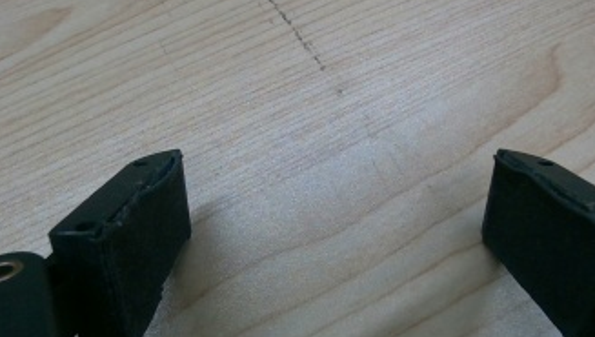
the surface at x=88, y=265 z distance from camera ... 0.063 meters
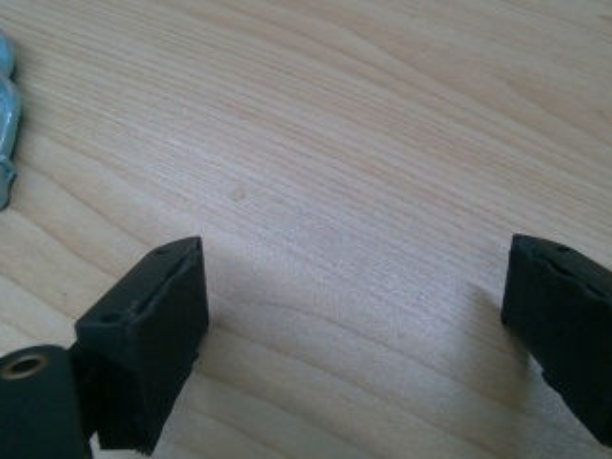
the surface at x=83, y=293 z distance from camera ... 0.109 meters
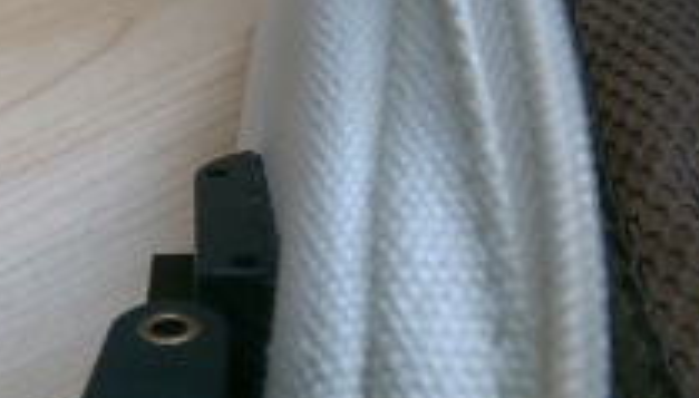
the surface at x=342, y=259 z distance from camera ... 0.076 meters
